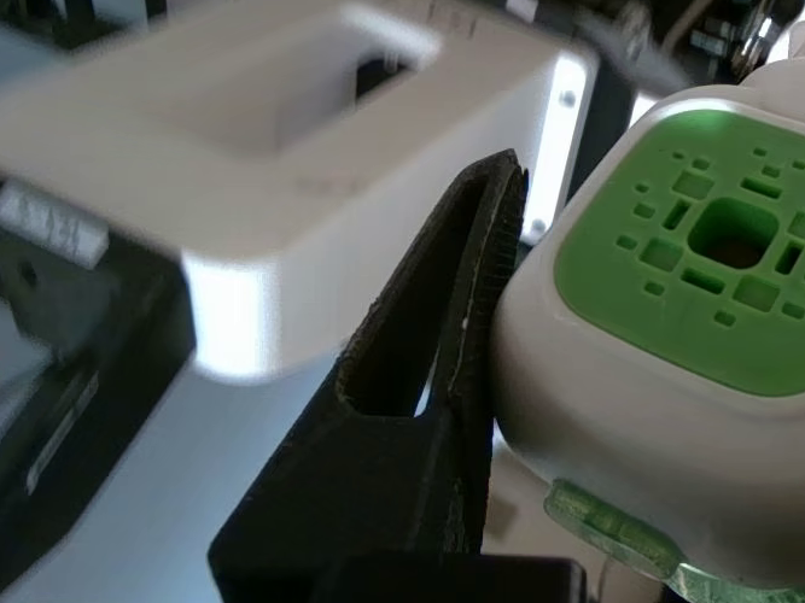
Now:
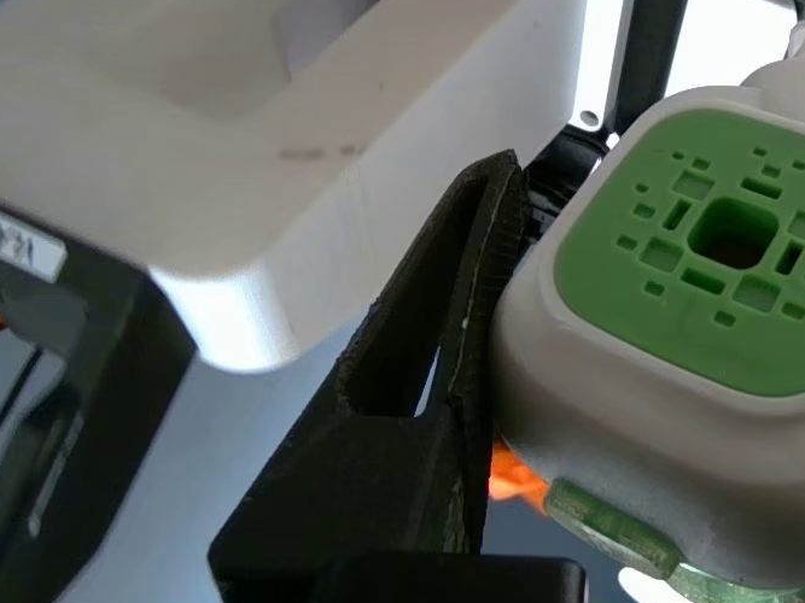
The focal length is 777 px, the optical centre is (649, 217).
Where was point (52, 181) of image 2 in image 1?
[101, 183]
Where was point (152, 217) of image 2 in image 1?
[185, 215]
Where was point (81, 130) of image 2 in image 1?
[128, 151]
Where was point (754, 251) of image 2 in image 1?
on the gripper
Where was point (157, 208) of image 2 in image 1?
[190, 209]
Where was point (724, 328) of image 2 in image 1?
on the gripper
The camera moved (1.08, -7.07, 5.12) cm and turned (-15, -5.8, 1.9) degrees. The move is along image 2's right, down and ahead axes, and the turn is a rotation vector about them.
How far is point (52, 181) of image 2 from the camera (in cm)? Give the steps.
Match in image 1: (101, 183)
Lens distortion: small
Without the rotation = (101, 183) rotated by (15, 5.8, -1.9) degrees = (187, -2)
Shift in y = -2 - 181 = -183 px
Pixels from centre = -2 - 217 = -219 px
Depth = (focal length * move down - pixels from centre * move ahead) / shift = (777 * (-7.07) - (-219) * 5.12) / (-183) = (-5493.39 - (-1121.28)) / (-183) = -4372.11 / (-183) = 23.9 cm
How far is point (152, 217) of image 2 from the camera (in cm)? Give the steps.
Match in image 1: (185, 215)
Lens distortion: small
Without the rotation = (185, 215) rotated by (15, 5.8, -1.9) degrees = (270, 26)
Shift in y = 26 - 217 = -191 px
Pixels from centre = 26 - 217 = -191 px
Depth = (focal length * move down - pixels from centre * move ahead) / shift = (777 * (-7.07) - (-191) * 5.12) / (-191) = (-5493.39 - (-977.92)) / (-191) = -4515.47 / (-191) = 23.6 cm
